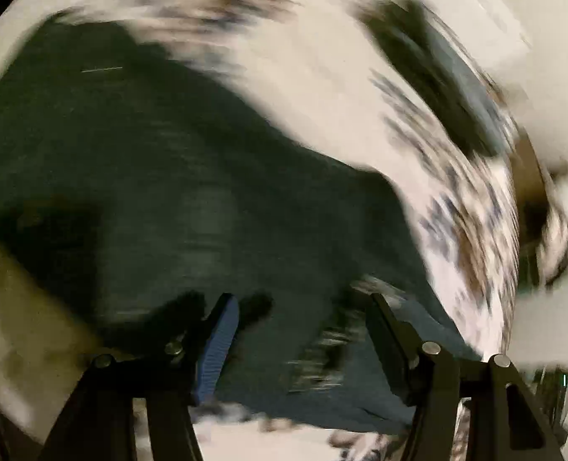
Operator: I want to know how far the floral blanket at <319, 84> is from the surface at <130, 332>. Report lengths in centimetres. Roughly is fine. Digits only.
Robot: 24
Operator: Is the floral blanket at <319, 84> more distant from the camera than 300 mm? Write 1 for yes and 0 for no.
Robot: 0
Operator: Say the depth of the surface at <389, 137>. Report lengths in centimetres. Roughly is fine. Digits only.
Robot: 26
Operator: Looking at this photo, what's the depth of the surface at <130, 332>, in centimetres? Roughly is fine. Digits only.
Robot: 10
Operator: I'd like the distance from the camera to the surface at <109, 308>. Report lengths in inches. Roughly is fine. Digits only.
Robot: 4
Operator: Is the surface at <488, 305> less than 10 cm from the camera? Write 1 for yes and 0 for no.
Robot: 0
